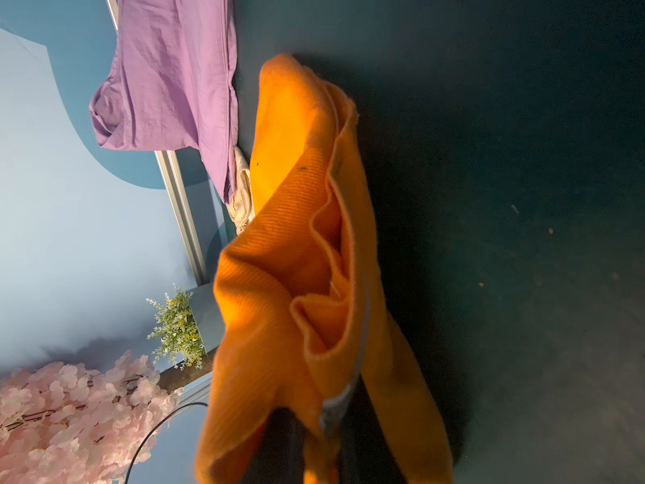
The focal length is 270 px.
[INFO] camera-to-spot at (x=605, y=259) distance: 3.7 inches.
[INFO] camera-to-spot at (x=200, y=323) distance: 21.8 inches.
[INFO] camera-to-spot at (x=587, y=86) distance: 3.2 inches.
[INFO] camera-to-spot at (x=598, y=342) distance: 4.0 inches.
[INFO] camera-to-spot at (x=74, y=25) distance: 14.3 inches.
